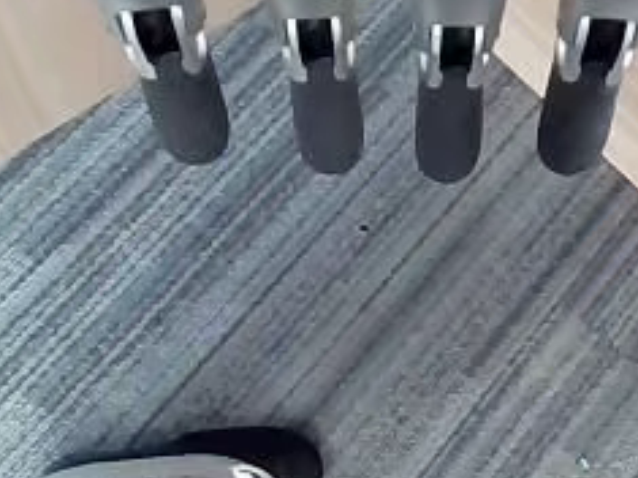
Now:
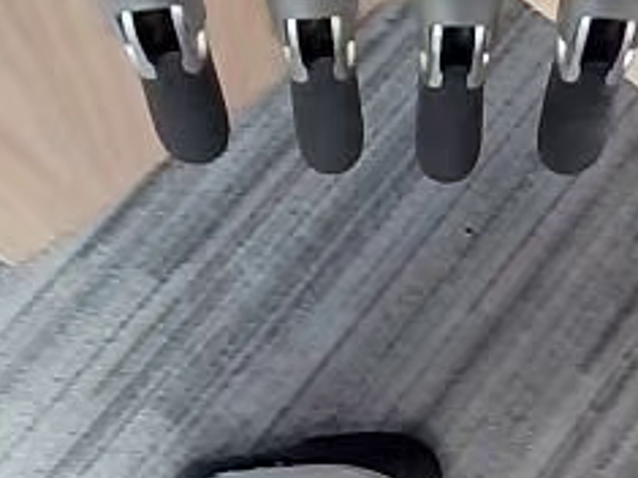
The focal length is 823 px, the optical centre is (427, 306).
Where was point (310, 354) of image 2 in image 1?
[195, 345]
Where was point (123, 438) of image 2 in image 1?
out of view
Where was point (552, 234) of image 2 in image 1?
[447, 237]
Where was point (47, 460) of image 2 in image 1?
out of view
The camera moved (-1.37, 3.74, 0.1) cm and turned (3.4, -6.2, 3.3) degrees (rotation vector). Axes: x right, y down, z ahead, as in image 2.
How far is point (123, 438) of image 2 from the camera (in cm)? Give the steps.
In image 1: out of view, so can't triangulate
Estimated depth ≈ 58.6 cm
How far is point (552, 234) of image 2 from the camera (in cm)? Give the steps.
In image 1: (447, 237)
Lens distortion: small
Without the rotation = (447, 237) rotated by (-3.4, 6.2, -3.3) degrees = (534, 282)
Shift in y = 282 - 234 = 48 px
Pixels from centre = 282 - 306 = -24 px
Depth = (focal length * move down - pixels from centre * move ahead) / shift = (823 * 3.74 - (-24) * 0.1) / 48 = (3078.02 - (-2.4)) / 48 = 3080.42 / 48 = 64.2 cm
